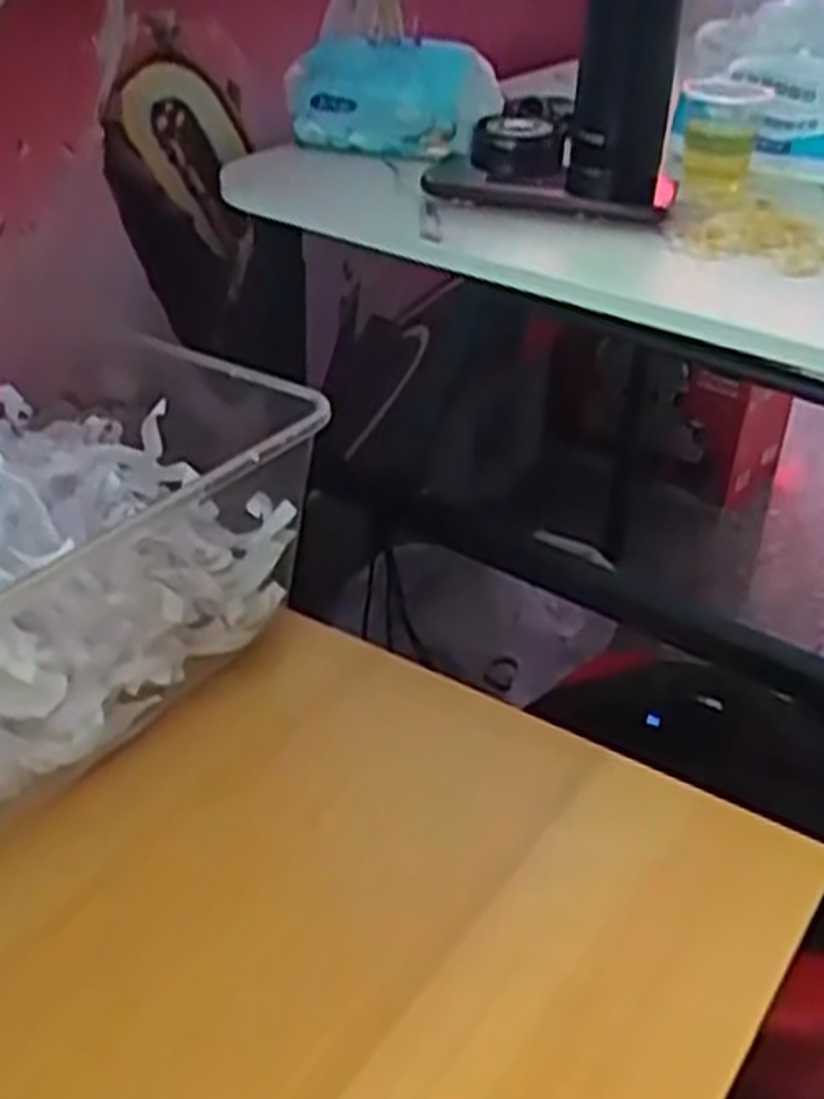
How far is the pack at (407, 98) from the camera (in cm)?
81.5
